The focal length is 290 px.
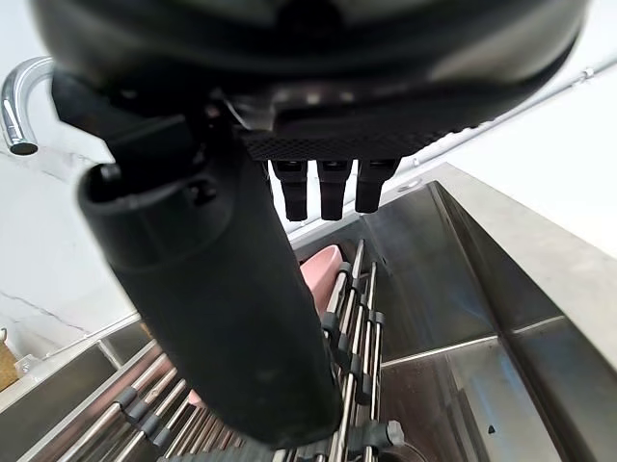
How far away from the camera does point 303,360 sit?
2.74 inches

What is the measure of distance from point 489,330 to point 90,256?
2.617 ft

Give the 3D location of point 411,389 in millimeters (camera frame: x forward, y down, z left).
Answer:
(346, 186, -120)

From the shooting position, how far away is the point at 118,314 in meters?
0.723

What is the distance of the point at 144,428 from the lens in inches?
9.29

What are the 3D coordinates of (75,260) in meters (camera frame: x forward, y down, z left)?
(0.695, 0.063, 0.561)

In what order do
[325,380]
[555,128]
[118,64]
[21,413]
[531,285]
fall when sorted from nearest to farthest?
[118,64], [325,380], [531,285], [555,128], [21,413]

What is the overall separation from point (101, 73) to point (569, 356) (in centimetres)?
15.4

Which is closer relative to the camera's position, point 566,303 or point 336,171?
point 566,303

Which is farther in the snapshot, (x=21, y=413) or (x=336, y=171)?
(x=21, y=413)

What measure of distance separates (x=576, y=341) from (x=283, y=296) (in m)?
0.089

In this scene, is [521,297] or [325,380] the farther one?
[521,297]

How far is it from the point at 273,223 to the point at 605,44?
0.512 meters

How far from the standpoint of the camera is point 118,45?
4.2 cm

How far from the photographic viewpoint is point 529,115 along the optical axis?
36.6 cm

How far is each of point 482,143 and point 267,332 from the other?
42.4 cm

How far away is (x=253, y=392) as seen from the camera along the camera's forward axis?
6.7 cm

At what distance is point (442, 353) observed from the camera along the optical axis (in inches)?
14.05

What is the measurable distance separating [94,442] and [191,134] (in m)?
0.289

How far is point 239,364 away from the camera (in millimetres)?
63

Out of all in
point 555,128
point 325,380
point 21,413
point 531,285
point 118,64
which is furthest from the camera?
point 21,413

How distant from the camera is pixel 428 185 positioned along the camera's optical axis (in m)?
0.303

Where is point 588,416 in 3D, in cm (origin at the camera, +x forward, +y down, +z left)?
(12.0, 7.9, -12.0)
